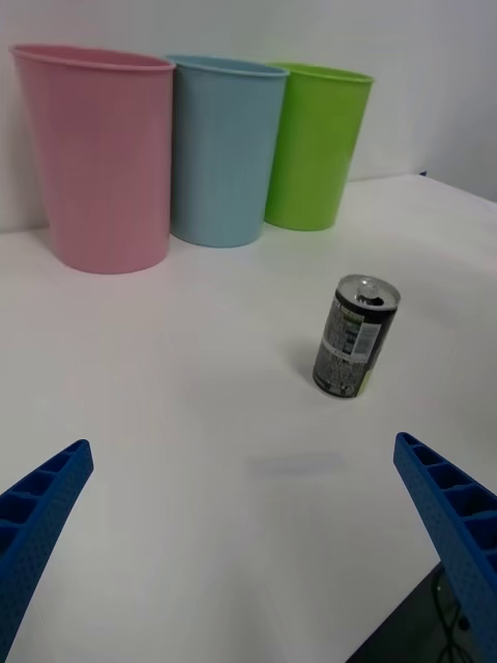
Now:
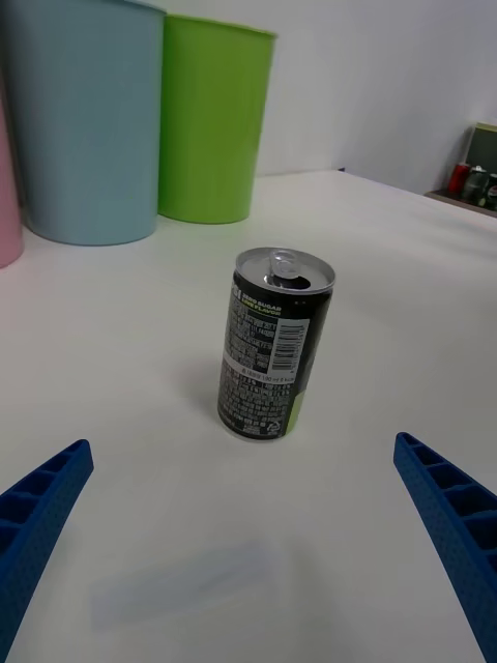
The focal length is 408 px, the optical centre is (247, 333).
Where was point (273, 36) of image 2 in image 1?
[371, 82]
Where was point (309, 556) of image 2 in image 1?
[366, 464]
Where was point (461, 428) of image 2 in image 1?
[483, 407]
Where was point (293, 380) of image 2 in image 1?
[366, 361]
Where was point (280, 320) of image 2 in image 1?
[362, 324]
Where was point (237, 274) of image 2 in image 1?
[338, 292]
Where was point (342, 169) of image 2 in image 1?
[423, 173]
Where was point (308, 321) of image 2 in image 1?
[380, 326]
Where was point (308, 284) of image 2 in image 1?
[382, 302]
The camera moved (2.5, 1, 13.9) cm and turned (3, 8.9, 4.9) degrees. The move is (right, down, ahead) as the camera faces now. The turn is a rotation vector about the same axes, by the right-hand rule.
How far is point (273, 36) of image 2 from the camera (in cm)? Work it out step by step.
Same point in image 1: (371, 82)
Lens distortion: small
Without the rotation = (371, 82) rotated by (-3, -8.9, -4.9) degrees = (282, 111)
Parallax in y = 111 - 36 = 75 px
Pixels from centre = 111 - 333 = -222 px
Depth = (focal length × move down - pixels from centre × move ahead) / parallax = (408 × 1 - (-222) × 13.9) / 75 = (408 - (-3085.8)) / 75 = 3493.8 / 75 = 46.6 cm
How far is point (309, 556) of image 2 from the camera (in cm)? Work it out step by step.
Same point in image 1: (366, 464)
Lens distortion: small
Without the rotation = (366, 464) rotated by (-3, -8.9, -4.9) degrees = (313, 475)
Parallax in y = 475 - 556 = -81 px
Pixels from centre = 475 - 333 = 142 px
Depth = (focal length × move down - pixels from centre × move ahead) / parallax = (408 × 1 - 142 × 13.9) / (-81) = (408 - 1973.8) / (-81) = -1565.8 / (-81) = 19.3 cm
